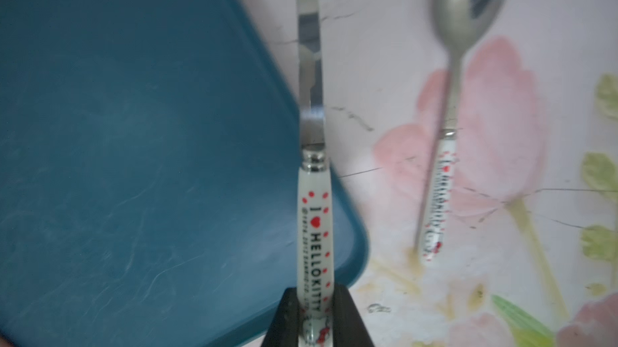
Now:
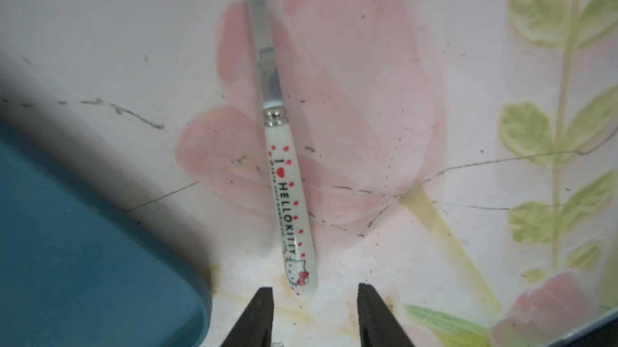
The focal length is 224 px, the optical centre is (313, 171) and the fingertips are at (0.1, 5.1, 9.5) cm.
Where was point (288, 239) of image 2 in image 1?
[436, 215]
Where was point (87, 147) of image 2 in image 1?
[323, 134]
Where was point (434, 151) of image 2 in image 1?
[535, 175]
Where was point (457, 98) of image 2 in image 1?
[556, 143]
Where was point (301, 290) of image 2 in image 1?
[432, 257]
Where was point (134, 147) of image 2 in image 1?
[350, 139]
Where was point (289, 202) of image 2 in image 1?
[445, 189]
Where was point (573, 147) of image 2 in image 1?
out of view
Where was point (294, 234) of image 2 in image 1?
[441, 212]
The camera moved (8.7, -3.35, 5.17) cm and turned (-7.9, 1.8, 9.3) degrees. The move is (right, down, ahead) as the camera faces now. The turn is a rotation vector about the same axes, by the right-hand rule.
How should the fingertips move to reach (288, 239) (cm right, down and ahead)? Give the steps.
Match in image 1: (436, 215)
Lens distortion: small
Corrected for the turn = (436, 215) rotated by (7.9, -1.8, -9.3) degrees = (429, 164)
Disparity in x = 429 - 288 = 141 px
Pixels from centre = 429 - 313 = 116 px
Depth = (focal length * move right - pixels from centre * move ahead) / disparity = (224 * 8.7 - 116 * 5.17) / 141 = (1948.8 - 599.72) / 141 = 1349.08 / 141 = 9.6 cm
Right of the camera: about -1.1 cm
Down from the camera: about 2.7 cm
From the fingertips = (right, down, depth) - fingertips = (-1.1, 2.7, 9.6) - (0.1, 5.1, 9.5) = (-1.2, -2.4, 0.1) cm
Between the fingers? no
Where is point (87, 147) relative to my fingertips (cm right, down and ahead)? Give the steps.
Match in image 1: (323, 134)
Lens distortion: small
Corrected for the turn = (323, 134) rotated by (7.9, -1.8, -9.3) degrees = (307, 101)
Disparity in x = 307 - 87 = 220 px
Pixels from centre = 307 - 313 = -6 px
Depth = (focal length * move right - pixels from centre * move ahead) / disparity = (224 * 8.7 - (-6) * 5.17) / 220 = (1948.8 - (-31.02)) / 220 = 1979.82 / 220 = 9.0 cm
Right of the camera = (x - centre x) * depth / focal length = (87 - 313) * 9.0 / 224 = -9.1 cm
Down from the camera = (y - centre y) * depth / focal length = (147 - 171) * 9.0 / 224 = -1.0 cm
From the fingertips = (right, down, depth) - fingertips = (-9.1, -1.0, 9.0) - (0.1, 5.1, 9.5) = (-9.2, -6.1, -0.5) cm
Between the fingers? no
